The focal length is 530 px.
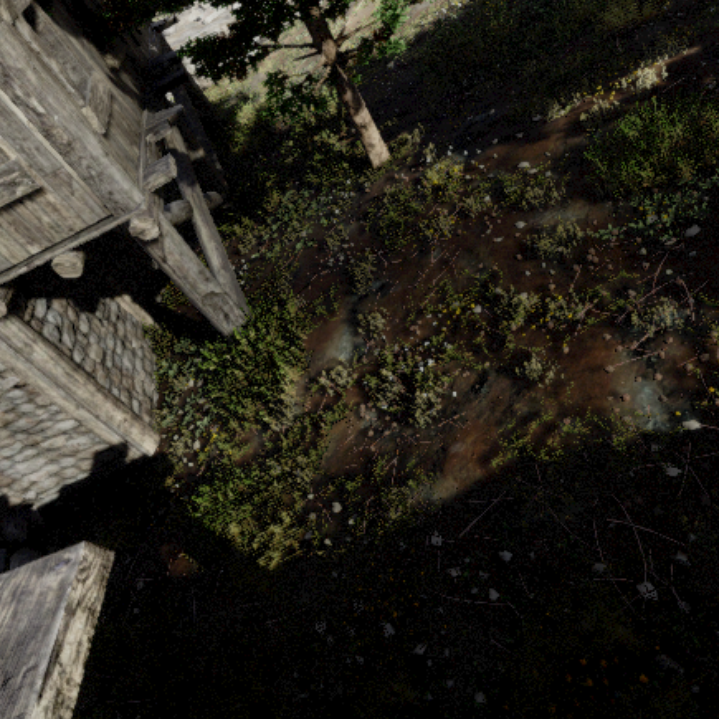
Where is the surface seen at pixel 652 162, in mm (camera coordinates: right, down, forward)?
(3154, -2144, 5683)

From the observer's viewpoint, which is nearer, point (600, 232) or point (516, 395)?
point (516, 395)

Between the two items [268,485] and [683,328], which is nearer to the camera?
[683,328]

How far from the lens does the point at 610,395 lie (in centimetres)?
465

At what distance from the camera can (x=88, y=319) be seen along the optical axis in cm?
791

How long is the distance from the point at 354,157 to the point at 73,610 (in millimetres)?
9358

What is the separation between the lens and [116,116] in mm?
6463

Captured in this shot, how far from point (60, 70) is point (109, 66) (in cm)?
228

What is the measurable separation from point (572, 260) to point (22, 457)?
303 inches

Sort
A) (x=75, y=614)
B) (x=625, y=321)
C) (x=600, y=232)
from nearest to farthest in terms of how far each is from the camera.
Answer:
(x=75, y=614)
(x=625, y=321)
(x=600, y=232)

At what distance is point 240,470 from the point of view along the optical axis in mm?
6337

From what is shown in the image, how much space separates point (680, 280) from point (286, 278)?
5628 millimetres

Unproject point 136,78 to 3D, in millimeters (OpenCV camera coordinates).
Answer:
(-3702, -4679, 8343)

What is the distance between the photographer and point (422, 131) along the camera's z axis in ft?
28.8

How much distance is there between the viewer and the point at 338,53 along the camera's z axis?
745 cm

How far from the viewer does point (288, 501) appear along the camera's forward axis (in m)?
5.83

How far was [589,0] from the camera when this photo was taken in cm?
797

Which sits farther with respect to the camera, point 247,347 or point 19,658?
point 247,347

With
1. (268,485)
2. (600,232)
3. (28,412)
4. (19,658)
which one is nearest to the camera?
(19,658)

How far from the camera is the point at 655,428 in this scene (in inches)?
172

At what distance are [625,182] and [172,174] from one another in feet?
16.4

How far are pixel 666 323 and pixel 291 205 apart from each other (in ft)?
24.1

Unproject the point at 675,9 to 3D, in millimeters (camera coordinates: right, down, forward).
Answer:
(4317, -4817, 7064)
